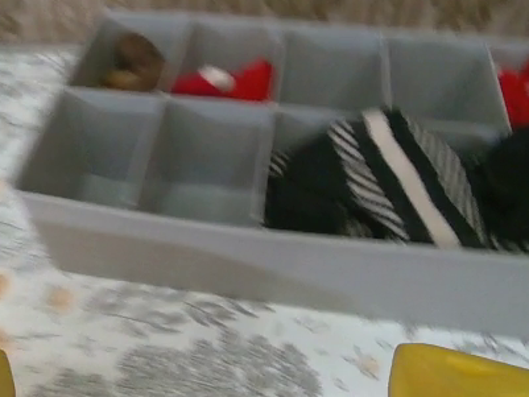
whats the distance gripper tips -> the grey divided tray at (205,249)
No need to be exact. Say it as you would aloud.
One hundred fifty-eight millimetres

